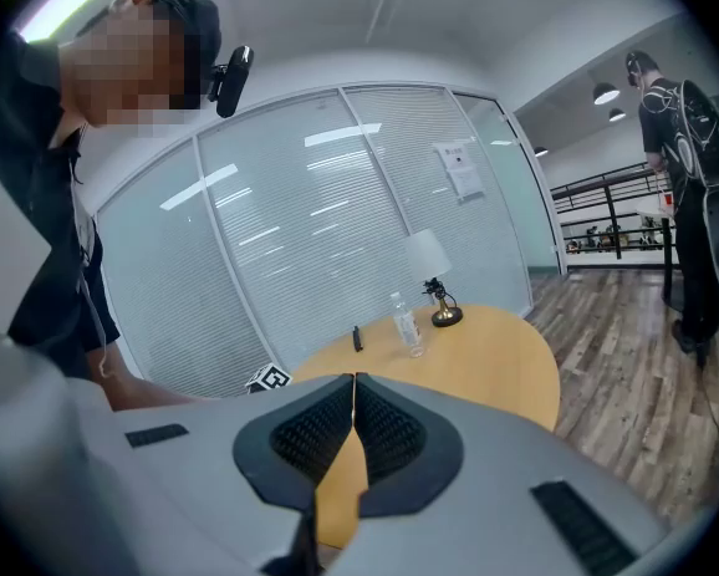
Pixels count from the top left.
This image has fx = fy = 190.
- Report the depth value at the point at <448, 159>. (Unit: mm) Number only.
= 1201
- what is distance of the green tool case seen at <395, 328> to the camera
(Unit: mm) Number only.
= No green tool case in this image.
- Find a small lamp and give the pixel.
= <438, 291>
